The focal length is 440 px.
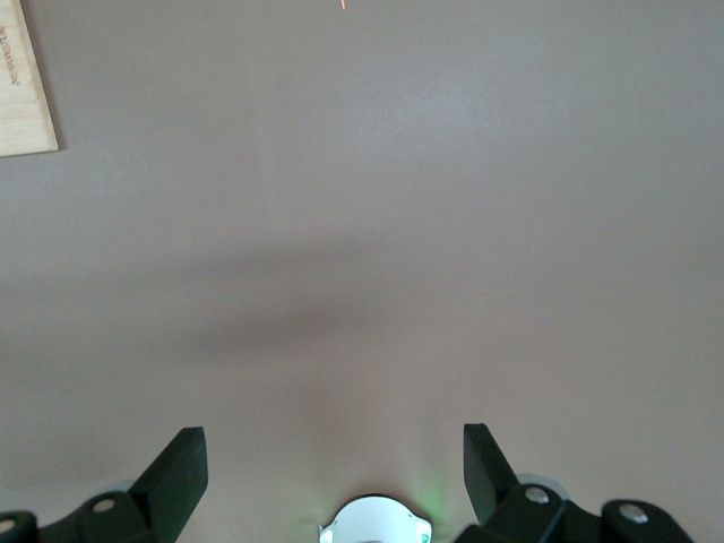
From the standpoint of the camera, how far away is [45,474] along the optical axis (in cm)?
73.4

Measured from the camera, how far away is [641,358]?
2.160ft

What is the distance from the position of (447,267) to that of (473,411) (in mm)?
237

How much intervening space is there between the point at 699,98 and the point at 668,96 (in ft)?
0.136

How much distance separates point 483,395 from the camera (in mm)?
680

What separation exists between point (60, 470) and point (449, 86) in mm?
867

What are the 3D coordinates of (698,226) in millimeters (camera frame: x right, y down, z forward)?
(471, -66, 611)

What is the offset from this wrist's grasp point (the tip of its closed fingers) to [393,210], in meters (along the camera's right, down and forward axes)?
(0.051, -0.148, 0.454)

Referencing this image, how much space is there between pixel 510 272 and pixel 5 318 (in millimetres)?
771

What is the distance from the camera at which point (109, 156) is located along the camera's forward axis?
2.002 feet

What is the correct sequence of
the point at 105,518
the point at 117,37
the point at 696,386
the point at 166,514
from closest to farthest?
the point at 105,518
the point at 166,514
the point at 117,37
the point at 696,386

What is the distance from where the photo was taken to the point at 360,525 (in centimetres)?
68.9

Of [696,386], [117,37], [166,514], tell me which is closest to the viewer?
[166,514]

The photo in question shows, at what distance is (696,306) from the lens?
2.091ft

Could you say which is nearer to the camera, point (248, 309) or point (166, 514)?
point (166, 514)

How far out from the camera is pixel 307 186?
613 mm

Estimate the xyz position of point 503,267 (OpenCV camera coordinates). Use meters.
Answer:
(0.201, -0.008, 0.632)

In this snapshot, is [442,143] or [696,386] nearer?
[442,143]

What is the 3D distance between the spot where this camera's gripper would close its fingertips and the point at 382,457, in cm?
59.8

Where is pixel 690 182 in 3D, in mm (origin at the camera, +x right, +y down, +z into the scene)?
(449, -125, 598)

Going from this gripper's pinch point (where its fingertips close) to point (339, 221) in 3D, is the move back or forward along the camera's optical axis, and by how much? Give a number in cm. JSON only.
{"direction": "forward", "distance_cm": 46.0}

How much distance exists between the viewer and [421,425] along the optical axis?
0.695 meters

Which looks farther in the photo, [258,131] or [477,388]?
[477,388]

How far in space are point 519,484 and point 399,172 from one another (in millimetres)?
529

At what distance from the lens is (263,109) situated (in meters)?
0.591

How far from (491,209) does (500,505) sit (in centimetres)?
54.8

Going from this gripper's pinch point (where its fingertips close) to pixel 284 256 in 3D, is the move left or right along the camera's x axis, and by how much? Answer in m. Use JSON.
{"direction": "left", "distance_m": 0.106}
